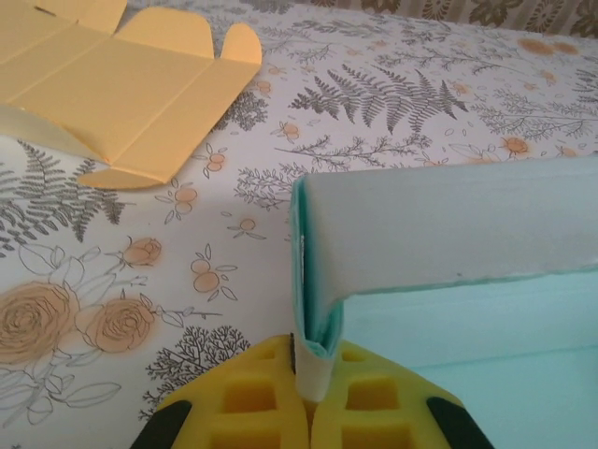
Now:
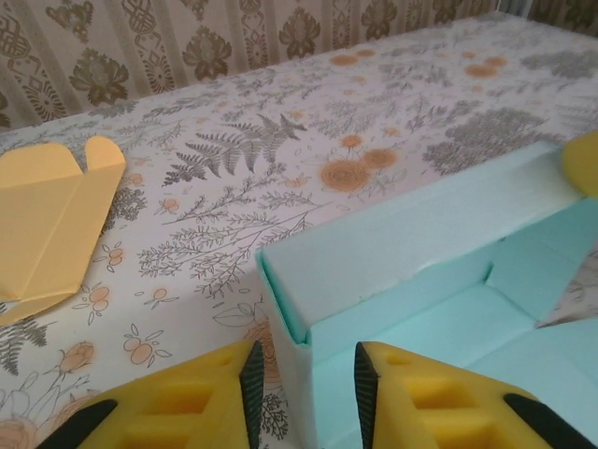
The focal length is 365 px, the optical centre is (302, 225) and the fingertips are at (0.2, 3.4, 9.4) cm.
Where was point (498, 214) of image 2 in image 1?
out of view
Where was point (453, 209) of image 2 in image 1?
out of view
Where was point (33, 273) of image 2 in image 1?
[131, 143]
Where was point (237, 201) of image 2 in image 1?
[364, 159]
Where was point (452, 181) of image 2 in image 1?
out of view
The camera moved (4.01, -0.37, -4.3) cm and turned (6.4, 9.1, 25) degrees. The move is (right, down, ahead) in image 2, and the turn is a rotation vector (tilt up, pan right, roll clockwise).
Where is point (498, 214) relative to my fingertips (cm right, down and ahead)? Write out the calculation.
Match in image 1: out of view, so can't triangulate
Depth by eye ≈ 13.6 cm
Right of the camera = (x - centre x) * depth / focal length = (498 - 302) * 13.6 / 365 = 7.3 cm
Down from the camera = (y - centre y) * depth / focal length = (214 - 225) * 13.6 / 365 = -0.4 cm
Offset = (right, down, depth) - fingertips = (7.3, -0.4, 13.6) - (0.2, 3.4, 9.4) = (7.1, -3.8, 4.2) cm
Between the fingers? no
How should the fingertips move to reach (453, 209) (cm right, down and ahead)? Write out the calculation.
Match in image 1: out of view, so can't triangulate
Depth by eye ≈ 14.0 cm
Right of the camera = (x - centre x) * depth / focal length = (453 - 302) * 14.0 / 365 = 5.8 cm
Down from the camera = (y - centre y) * depth / focal length = (209 - 225) * 14.0 / 365 = -0.6 cm
Offset = (right, down, depth) - fingertips = (5.8, -0.6, 14.0) - (0.2, 3.4, 9.4) = (5.6, -4.0, 4.6) cm
Between the fingers? no
